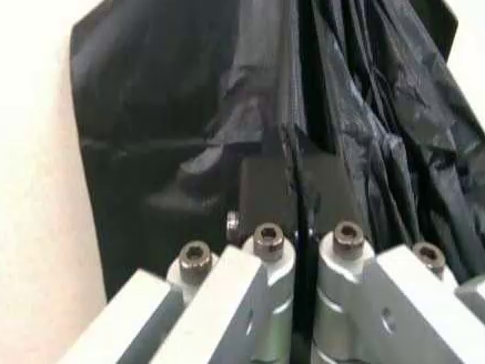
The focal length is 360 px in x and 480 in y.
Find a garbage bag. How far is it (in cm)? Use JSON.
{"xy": [281, 17], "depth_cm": 19.0}
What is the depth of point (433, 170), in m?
0.164
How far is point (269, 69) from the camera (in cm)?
20.3
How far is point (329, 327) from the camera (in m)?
0.093
